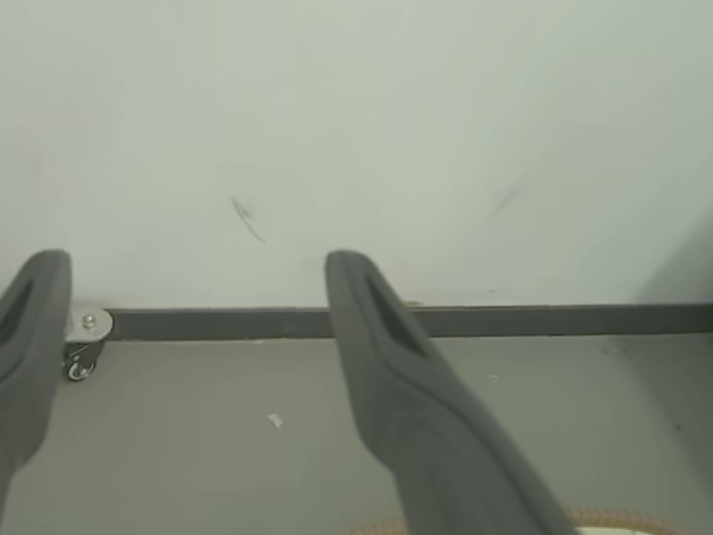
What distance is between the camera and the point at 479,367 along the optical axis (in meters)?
0.793

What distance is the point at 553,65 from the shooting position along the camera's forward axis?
602 mm

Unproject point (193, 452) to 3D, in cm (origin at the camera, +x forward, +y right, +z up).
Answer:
(64.9, -16.1, -18.5)

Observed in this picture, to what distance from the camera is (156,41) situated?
1.689 feet

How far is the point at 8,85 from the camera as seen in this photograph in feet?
1.681

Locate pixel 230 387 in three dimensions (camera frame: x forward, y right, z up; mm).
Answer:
(713, -136, -132)

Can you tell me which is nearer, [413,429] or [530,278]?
[413,429]

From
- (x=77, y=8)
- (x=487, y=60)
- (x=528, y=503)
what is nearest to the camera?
(x=528, y=503)

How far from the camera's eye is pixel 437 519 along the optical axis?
7.6 cm

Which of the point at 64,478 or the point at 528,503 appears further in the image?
the point at 64,478

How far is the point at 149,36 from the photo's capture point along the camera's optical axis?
510 millimetres

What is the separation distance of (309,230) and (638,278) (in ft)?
1.262

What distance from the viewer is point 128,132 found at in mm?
568

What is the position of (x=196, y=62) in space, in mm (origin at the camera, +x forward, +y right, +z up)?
(536, -136, 177)

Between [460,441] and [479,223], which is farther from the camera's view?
[479,223]

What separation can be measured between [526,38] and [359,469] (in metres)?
0.429

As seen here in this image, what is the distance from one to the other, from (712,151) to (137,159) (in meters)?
0.560

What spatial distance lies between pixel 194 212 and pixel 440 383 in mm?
590

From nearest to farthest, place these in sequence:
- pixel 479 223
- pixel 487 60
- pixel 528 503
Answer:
pixel 528 503 → pixel 487 60 → pixel 479 223

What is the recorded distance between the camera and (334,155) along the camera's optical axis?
628mm

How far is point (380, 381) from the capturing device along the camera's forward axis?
89mm

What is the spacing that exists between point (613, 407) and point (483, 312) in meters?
0.161

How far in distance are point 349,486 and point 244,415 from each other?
124 millimetres
